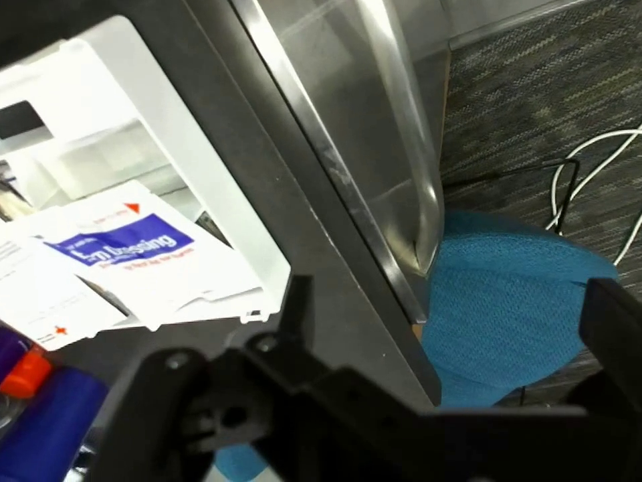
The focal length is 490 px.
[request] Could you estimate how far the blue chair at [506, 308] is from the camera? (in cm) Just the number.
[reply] 106.0
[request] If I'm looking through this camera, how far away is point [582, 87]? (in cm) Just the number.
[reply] 109.0
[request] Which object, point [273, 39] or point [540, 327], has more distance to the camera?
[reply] point [540, 327]
